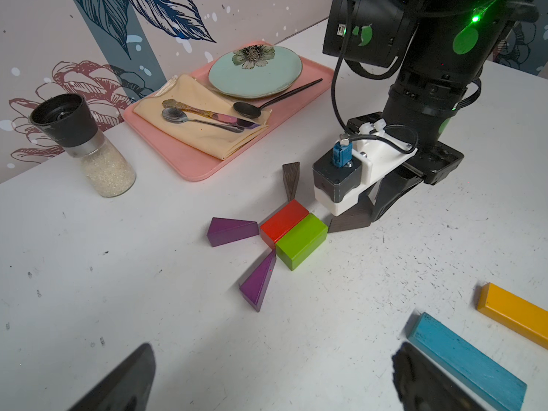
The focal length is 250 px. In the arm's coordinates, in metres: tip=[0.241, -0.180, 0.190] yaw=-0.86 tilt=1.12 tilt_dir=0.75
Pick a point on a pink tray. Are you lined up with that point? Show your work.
Pink tray: pixel (192, 162)
Where the gripper would land if lowered vertically: (286, 390)
Error right in the picture ≈ -0.148 m
Error up in the picture ≈ 0.296 m
Picture right, in the arm's axes = (cos(yaw), sin(yaw)) = (cos(-0.86), sin(-0.86)) = (0.652, -0.758)
Picture up, in the arm's axes = (-sin(yaw), cos(yaw)) = (0.758, 0.652)
Move = error right * picture right + error up * picture up = -0.148 * (0.652, -0.758) + 0.296 * (0.758, 0.652) = (0.128, 0.305) m
New position = tip + move = (0.241, -0.180) + (0.128, 0.305) = (0.369, 0.125) m
Distance to move = sqrt(0.128^2 + 0.305^2) = 0.331 m
Lined up (within 0.02 m)? 0.331 >= 0.02, so no
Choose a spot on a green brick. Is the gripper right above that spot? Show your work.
Green brick: pixel (305, 236)
Where the gripper would land if lowered vertically: (286, 390)
Error right in the picture ≈ 0.028 m
Error up in the picture ≈ 0.141 m
Picture right, in the arm's axes = (cos(yaw), sin(yaw)) = (cos(-0.86), sin(-0.86)) = (0.652, -0.758)
Picture up, in the arm's axes = (-sin(yaw), cos(yaw)) = (0.758, 0.652)
Move = error right * picture right + error up * picture up = 0.028 * (0.652, -0.758) + 0.141 * (0.758, 0.652) = (0.125, 0.071) m
New position = tip + move = (0.241, -0.180) + (0.125, 0.071) = (0.366, -0.109) m
Distance to move = sqrt(0.125^2 + 0.071^2) = 0.144 m
Lined up (within 0.02 m)? 0.144 >= 0.02, so no
